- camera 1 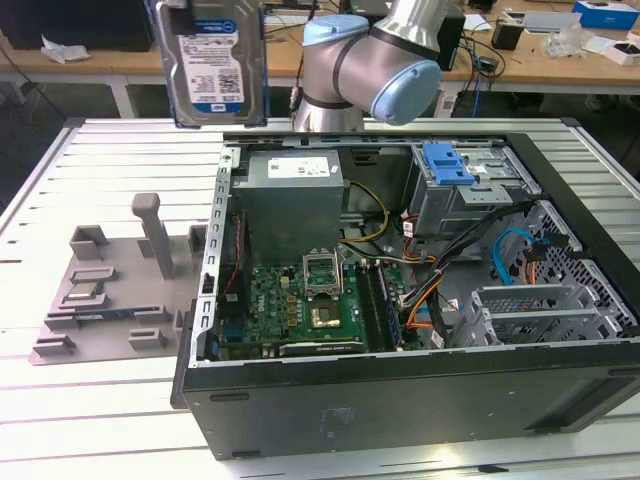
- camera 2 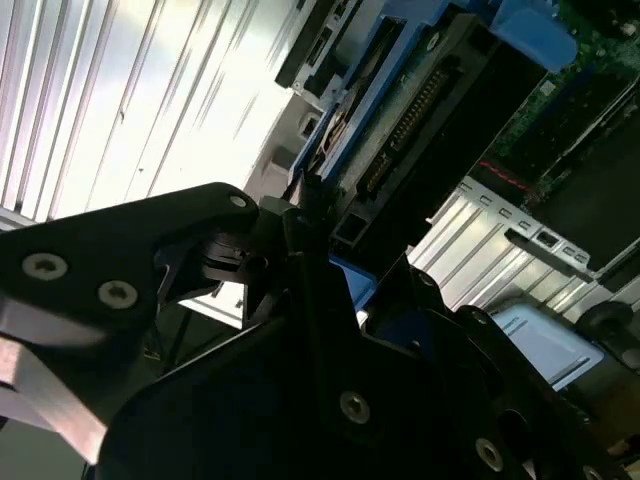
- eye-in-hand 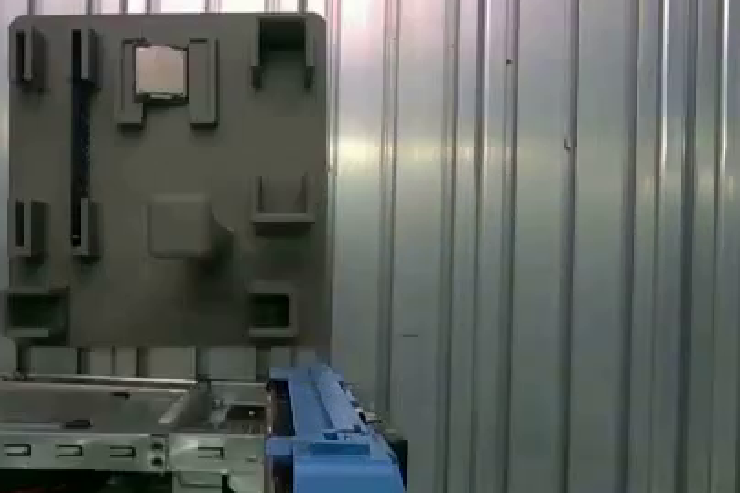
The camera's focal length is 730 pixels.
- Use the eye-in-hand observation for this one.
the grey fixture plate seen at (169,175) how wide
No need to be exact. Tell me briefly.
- 21 cm
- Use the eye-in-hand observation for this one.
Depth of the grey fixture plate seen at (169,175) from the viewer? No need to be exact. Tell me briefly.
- Roughly 47 cm.
